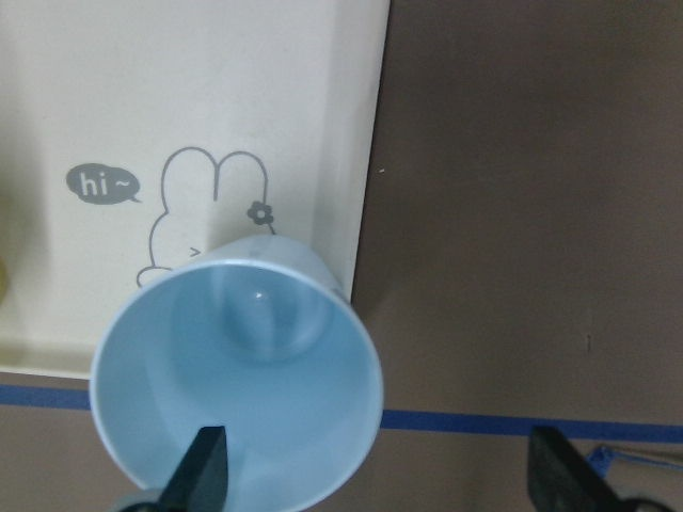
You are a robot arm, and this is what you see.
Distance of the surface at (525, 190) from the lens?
approx. 20.7 centimeters
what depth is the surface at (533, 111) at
approx. 19.9 centimeters
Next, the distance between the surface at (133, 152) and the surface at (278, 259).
approx. 8.5 centimeters
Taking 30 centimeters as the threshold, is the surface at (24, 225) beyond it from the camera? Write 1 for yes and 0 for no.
0
